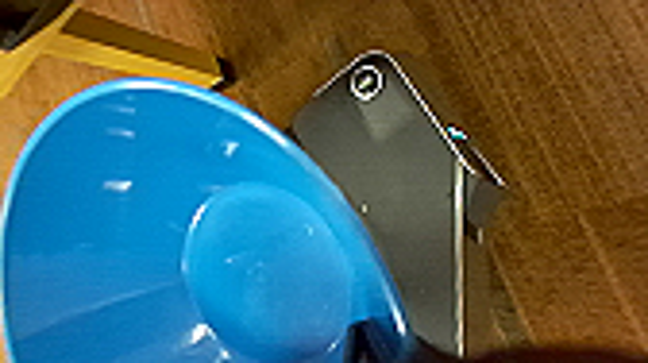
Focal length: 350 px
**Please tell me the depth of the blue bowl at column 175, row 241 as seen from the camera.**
That's 18.9 cm.

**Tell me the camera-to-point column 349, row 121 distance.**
That's 59.9 cm.

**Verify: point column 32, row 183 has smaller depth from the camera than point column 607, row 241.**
yes

